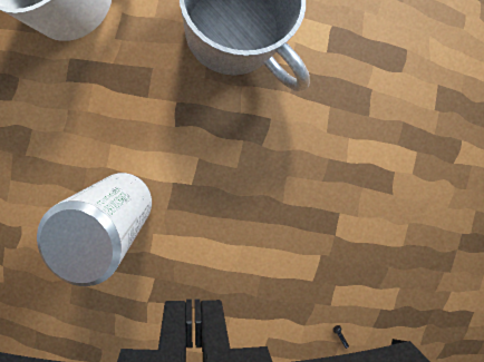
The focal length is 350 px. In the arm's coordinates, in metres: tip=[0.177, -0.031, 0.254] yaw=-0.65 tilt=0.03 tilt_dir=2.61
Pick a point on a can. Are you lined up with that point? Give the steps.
Can: at (94, 230)
Where the gripper would land: (198, 209)
Error right in the picture ≈ -0.056 m
Error up in the picture ≈ 0.019 m, ignoring height (the point only appears below the landing spot because of the viewpoint)
Picture right, in the arm's axes = (cos(yaw), sin(yaw)) = (cos(-0.65), sin(-0.65)) = (0.796, -0.605)
Picture up, in the arm's axes = (-sin(yaw), cos(yaw)) = (0.605, 0.796)
Move = error right × picture right + error up × picture up = -0.056 × (0.796, -0.605) + 0.019 × (0.605, 0.796) = (-0.033, 0.049) m
Target = tip + move = (0.177, -0.031) + (-0.033, 0.049) = (0.144, 0.018) m
Length of the move = √((-0.033)² + 0.049²) = 0.059 m
Lined up (within 0.02 m)? 0.059 ≥ 0.02, so no
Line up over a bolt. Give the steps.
Bolt: at (340, 335)
Where the gripper would land: (198, 209)
Error right in the picture ≈ 0.152 m
Error up in the picture ≈ -0.145 m
Picture right, in the arm's axes = (cos(yaw), sin(yaw)) = (cos(-0.65), sin(-0.65)) = (0.796, -0.605)
Picture up, in the arm's axes = (-sin(yaw), cos(yaw)) = (0.605, 0.796)
Move = error right × picture right + error up × picture up = 0.152 × (0.796, -0.605) + (-0.145) × (0.605, 0.796) = (0.033, -0.207) m
Target = tip + move = (0.177, -0.031) + (0.033, -0.207) = (0.210, -0.238) m
Length of the move = √(0.033² + (-0.207)²) = 0.210 m
Lined up to begin with (within 0.02 m)? 0.210 ≥ 0.02, so no
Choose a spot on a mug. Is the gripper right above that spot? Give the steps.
Mug: at (243, 10)
Where the gripper would land: (198, 209)
Error right in the picture ≈ 0.043 m
Error up in the picture ≈ 0.181 m
Picture right, in the arm's axes = (cos(yaw), sin(yaw)) = (cos(-0.65), sin(-0.65)) = (0.796, -0.605)
Picture up, in the arm's axes = (-sin(yaw), cos(yaw)) = (0.605, 0.796)
Move = error right × picture right + error up × picture up = 0.043 × (0.796, -0.605) + 0.181 × (0.605, 0.796) = (0.144, 0.118) m
Target = tip + move = (0.177, -0.031) + (0.144, 0.118) = (0.321, 0.087) m
Length of the move = √(0.144² + 0.118²) = 0.186 m
Lined up (within 0.02 m)? 0.186 ≥ 0.02, so no
